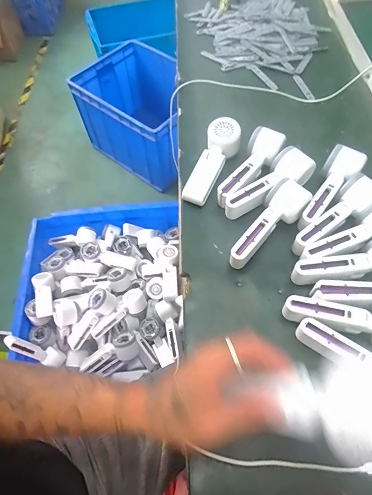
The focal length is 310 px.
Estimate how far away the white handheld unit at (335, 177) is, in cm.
49.4
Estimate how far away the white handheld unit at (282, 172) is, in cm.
50.8
